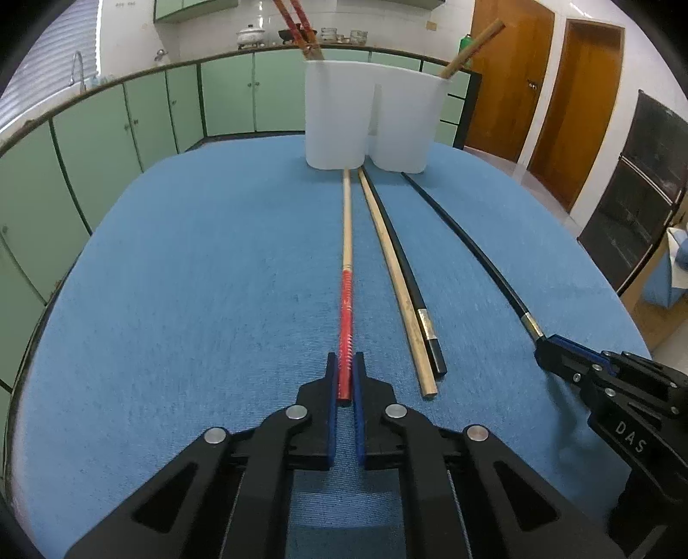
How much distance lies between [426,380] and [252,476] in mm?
93

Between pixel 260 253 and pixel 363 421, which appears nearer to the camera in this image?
pixel 363 421

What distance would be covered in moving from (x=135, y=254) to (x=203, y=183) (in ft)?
0.373

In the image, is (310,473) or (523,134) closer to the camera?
(310,473)

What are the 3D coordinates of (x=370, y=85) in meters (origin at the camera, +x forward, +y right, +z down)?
(0.189, 0.025, -0.192)

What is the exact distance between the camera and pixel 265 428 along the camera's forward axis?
0.227ft

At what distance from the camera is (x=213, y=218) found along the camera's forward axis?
0.195m

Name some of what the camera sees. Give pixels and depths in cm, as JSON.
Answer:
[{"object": "white two-compartment holder", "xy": [369, 120], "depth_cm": 22.8}, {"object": "red-handled chopstick", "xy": [346, 275], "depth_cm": 16.0}, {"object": "plain wooden chopstick", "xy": [399, 283], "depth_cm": 15.8}, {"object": "blue tablecloth", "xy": [193, 301], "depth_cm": 14.3}]

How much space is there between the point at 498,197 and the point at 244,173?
0.302 meters

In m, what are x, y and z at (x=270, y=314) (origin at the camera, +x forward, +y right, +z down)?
(0.142, -0.040, 0.012)

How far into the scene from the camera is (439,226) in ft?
0.692

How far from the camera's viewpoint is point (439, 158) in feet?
1.084

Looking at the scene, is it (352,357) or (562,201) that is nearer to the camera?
(352,357)

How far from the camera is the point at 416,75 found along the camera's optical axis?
0.177m

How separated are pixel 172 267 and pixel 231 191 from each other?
0.343 feet

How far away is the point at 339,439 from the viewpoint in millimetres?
103

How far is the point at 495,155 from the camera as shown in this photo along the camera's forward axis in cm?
213.8

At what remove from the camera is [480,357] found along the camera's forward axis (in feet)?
0.439
